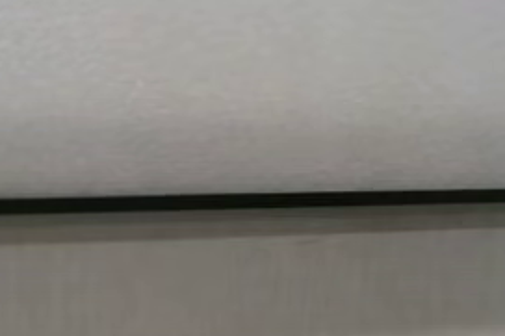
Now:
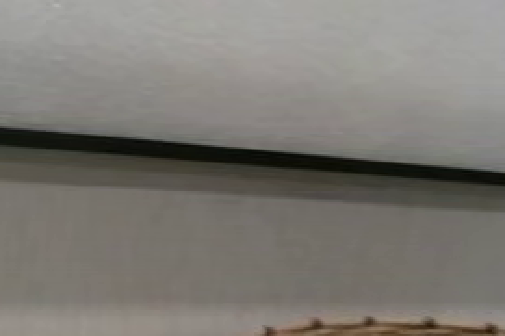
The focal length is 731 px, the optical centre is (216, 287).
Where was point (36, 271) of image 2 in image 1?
[139, 321]
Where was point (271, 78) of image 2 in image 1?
[342, 124]
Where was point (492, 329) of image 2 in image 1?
out of view
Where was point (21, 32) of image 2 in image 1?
[110, 111]
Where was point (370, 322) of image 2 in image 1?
out of view
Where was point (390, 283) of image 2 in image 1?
[480, 304]
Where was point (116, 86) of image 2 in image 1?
[197, 148]
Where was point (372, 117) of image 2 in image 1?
[445, 149]
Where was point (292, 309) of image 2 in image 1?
out of view
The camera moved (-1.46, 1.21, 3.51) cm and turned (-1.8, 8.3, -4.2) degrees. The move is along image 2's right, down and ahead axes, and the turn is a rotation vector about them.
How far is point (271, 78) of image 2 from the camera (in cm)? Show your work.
In image 1: (342, 124)
Lens distortion: small
With the camera's turn undone = (342, 124) rotated by (1.8, -8.3, 4.2) degrees = (248, 108)
Shift in y = 108 - 78 = 30 px
Pixels from centre = 108 - 287 = -179 px
Depth = (focal length × move down - pixels from centre × move ahead) / shift = (731 × 1.21 - (-179) × 3.51) / 30 = (884.51 - (-628.29)) / 30 = 1512.8 / 30 = 50.4 cm
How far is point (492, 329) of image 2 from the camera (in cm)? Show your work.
In image 1: out of view, so can't triangulate
Estimated depth ≈ 48.8 cm
